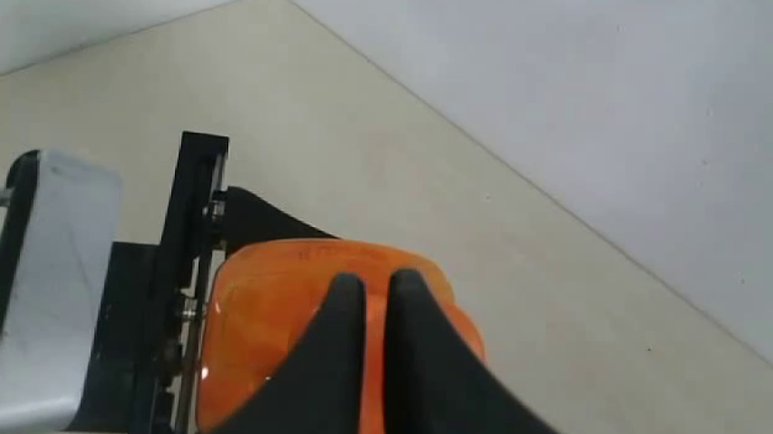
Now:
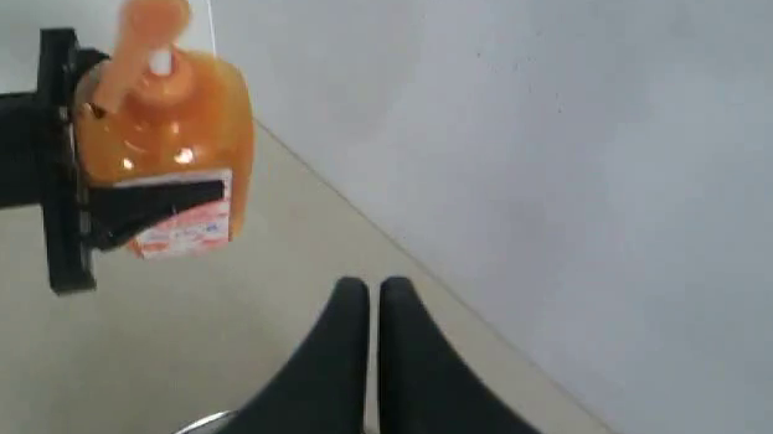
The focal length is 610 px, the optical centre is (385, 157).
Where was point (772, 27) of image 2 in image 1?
out of view
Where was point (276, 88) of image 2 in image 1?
out of view
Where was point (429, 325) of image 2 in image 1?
on the gripper
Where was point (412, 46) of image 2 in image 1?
out of view
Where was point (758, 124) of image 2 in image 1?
out of view
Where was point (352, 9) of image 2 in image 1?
out of view
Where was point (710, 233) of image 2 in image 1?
out of view
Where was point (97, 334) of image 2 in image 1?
hidden
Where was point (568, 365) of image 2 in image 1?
out of view
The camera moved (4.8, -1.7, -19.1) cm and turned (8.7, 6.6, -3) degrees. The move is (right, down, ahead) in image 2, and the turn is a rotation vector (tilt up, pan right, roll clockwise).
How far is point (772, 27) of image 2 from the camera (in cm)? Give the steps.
Same point in image 1: out of view, so can't triangulate
Depth ≈ 33.4 cm
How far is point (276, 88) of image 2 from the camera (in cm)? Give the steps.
Same point in image 1: out of view, so can't triangulate
Depth ≈ 89.5 cm
